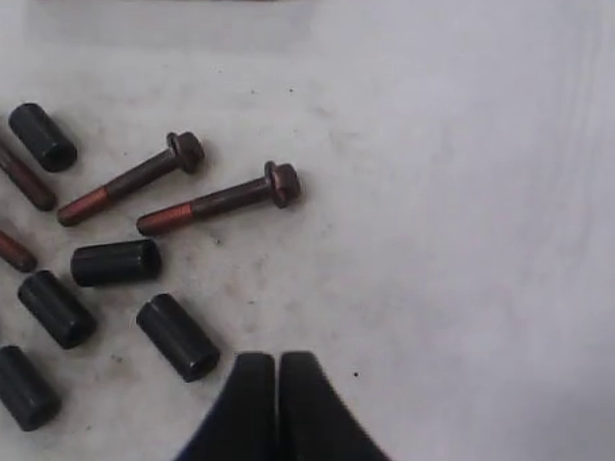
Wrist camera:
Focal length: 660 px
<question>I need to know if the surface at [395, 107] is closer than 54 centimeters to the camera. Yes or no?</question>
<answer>yes</answer>
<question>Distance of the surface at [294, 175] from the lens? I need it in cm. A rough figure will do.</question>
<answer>roughly 28 centimeters</answer>
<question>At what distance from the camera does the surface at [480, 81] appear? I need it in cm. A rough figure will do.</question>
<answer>roughly 28 centimeters</answer>
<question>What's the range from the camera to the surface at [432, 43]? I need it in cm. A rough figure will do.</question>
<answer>roughly 29 centimeters</answer>
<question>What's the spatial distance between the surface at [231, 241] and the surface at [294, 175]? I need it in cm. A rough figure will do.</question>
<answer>roughly 4 centimeters</answer>
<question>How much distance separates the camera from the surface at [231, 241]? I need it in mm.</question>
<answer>roughly 282 millimeters</answer>
